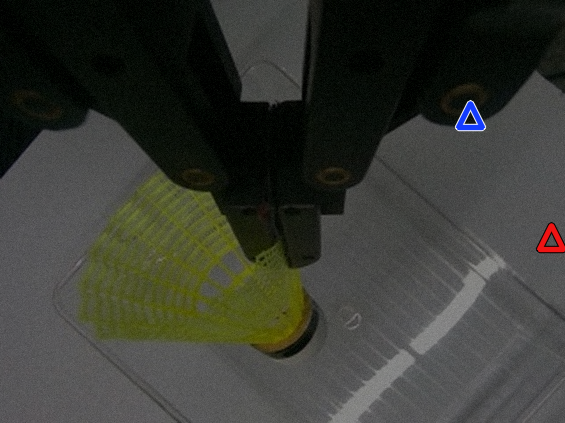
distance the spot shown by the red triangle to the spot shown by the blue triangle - 8.6 in.
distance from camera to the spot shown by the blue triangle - 2.4 in.
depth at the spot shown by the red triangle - 9.0 in.
